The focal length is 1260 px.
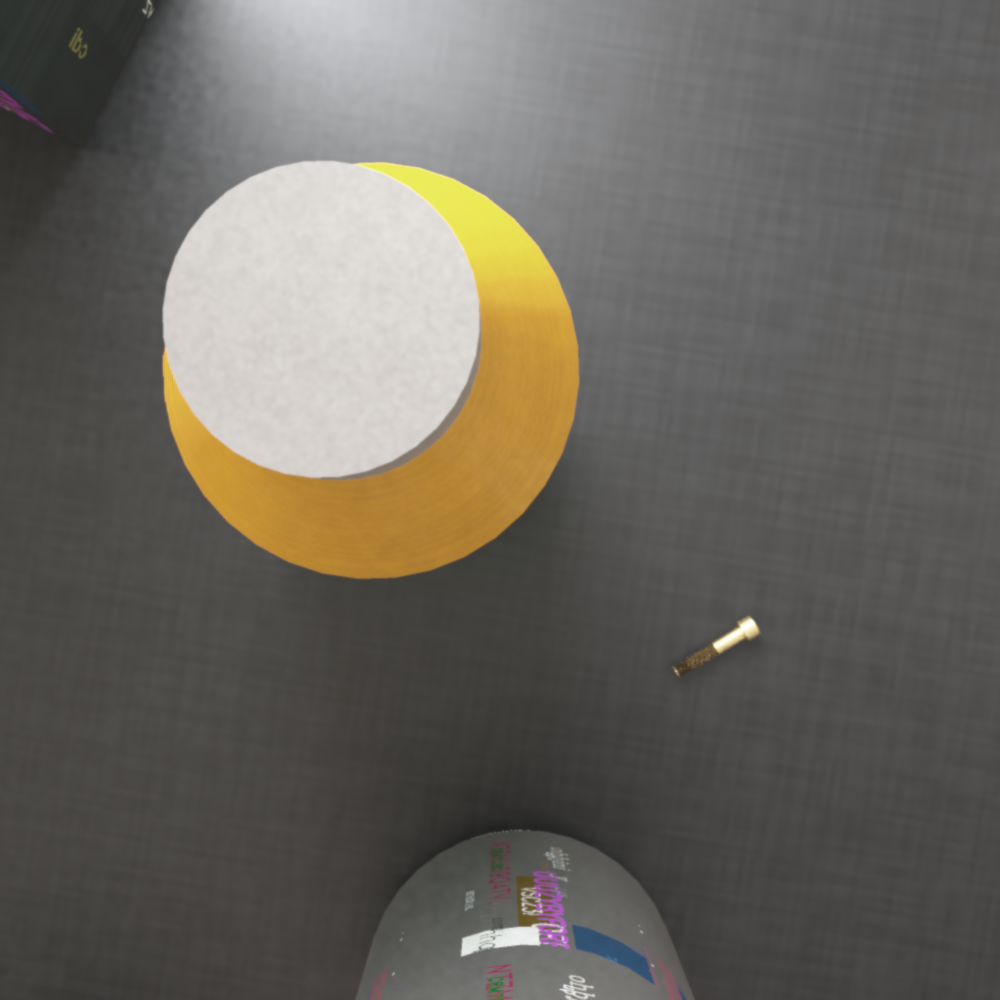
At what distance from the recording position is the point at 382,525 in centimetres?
15.0

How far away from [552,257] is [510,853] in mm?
123

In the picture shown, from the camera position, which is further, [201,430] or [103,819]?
[103,819]

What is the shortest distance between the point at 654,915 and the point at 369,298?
0.555 ft

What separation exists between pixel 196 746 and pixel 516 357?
0.155 m

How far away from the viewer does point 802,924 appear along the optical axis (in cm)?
26.9

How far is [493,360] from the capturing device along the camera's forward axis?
0.142 meters

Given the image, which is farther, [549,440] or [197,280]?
[549,440]

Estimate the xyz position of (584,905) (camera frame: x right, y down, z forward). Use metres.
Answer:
(0.015, 0.070, 0.219)

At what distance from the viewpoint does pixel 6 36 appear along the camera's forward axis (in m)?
0.221

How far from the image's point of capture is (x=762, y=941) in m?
0.269

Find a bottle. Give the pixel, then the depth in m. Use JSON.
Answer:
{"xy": [366, 366], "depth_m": 0.119}

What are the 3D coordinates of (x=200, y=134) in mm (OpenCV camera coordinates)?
(-64, -78, 270)

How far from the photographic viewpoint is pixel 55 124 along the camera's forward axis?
253 millimetres

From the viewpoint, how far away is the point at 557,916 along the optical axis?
20.9 centimetres

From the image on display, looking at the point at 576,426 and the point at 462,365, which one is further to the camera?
the point at 576,426

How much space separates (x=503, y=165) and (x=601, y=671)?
0.361 feet

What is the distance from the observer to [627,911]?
0.229 meters
